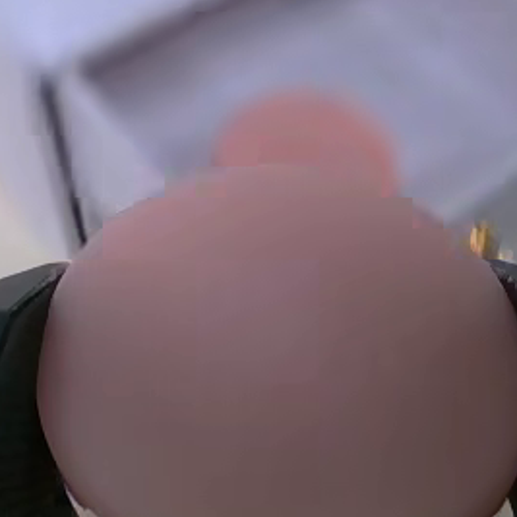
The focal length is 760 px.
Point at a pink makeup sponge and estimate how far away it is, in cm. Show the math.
Position in the image: (287, 388)
Opposite edges: (68, 485), (506, 303)
Apparent size = sqrt((506 - 68)^2 + (485 - 303)^2) = 474 px
Real size: about 5.3 cm
Distance = focal length * real size / apparent size = 760 * 5.3 / 474 = 8.5 cm
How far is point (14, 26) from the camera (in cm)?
22.0
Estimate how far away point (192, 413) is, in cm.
7.8
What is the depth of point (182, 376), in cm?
8.0
